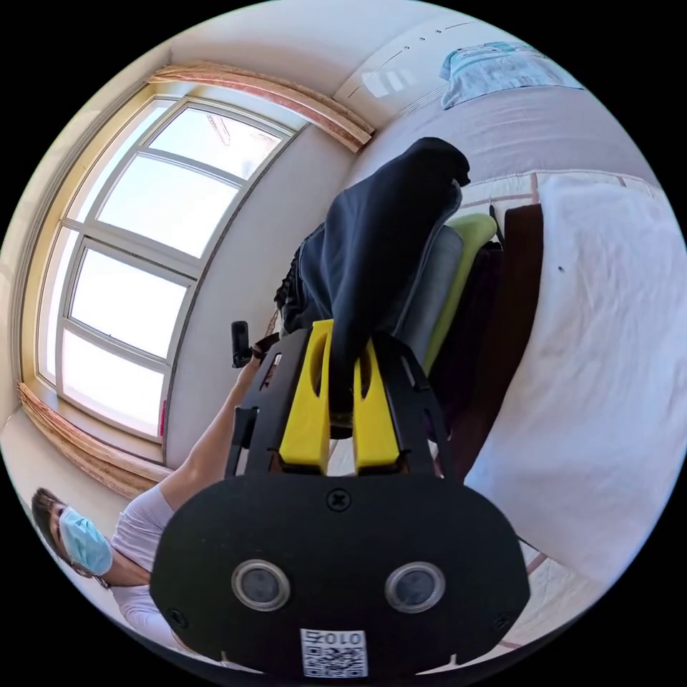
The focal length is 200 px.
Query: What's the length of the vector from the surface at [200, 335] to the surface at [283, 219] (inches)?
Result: 35.0
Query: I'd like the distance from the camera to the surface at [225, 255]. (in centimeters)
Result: 100.5
